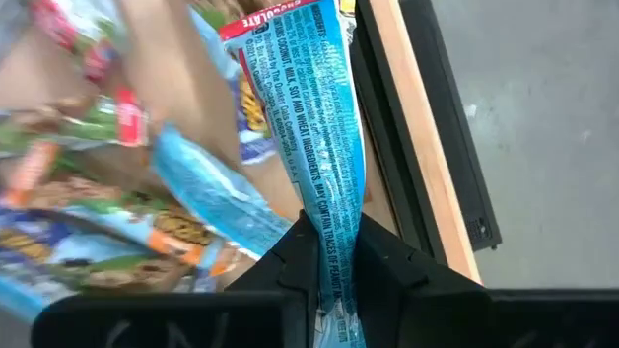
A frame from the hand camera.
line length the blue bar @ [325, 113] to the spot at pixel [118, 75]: 17.4 cm.
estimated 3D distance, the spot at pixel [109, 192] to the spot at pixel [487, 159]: 110.9 cm.
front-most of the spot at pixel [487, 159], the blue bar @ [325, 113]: The blue bar @ [325, 113].
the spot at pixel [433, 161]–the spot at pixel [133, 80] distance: 19.0 cm.
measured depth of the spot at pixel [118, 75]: 19.8 cm.
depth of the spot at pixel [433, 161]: 19.2 cm.
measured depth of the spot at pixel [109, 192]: 17.7 cm.
